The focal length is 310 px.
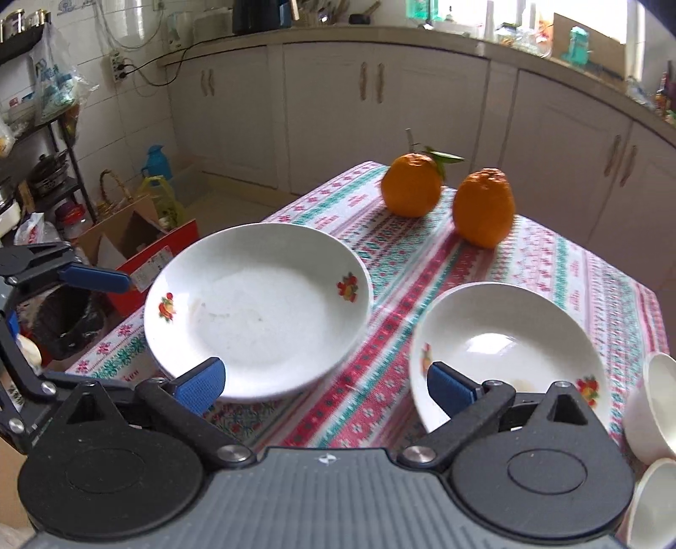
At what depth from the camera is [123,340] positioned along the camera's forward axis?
246 mm

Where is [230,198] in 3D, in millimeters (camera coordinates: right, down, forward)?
(-531, -496, 1603)

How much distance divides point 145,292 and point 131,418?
79.6 cm

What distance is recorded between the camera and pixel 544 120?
25.93 inches

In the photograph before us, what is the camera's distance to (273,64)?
1002 mm

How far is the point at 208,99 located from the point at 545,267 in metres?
1.583

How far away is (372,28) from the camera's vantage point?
0.729 m

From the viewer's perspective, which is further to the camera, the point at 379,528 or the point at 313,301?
the point at 313,301

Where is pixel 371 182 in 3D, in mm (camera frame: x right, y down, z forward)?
(67, -165, 460)

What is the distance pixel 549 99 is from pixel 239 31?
1200mm

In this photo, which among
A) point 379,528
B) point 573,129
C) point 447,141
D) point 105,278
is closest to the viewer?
point 379,528

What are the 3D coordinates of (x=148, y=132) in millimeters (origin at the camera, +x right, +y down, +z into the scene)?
(-1012, -888, 1403)

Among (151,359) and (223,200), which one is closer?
(151,359)

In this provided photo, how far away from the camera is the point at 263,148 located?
1316 millimetres

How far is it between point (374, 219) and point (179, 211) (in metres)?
1.043

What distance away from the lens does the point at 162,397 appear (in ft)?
0.263

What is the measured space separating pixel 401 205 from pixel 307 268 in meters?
0.159

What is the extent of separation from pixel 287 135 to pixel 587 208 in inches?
46.33

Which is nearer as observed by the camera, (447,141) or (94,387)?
(94,387)

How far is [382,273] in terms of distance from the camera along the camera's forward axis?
0.316m

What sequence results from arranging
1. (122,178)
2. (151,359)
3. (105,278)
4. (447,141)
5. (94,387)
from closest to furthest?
(94,387)
(105,278)
(151,359)
(447,141)
(122,178)

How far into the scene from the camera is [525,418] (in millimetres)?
78

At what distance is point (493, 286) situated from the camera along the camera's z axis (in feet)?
0.834
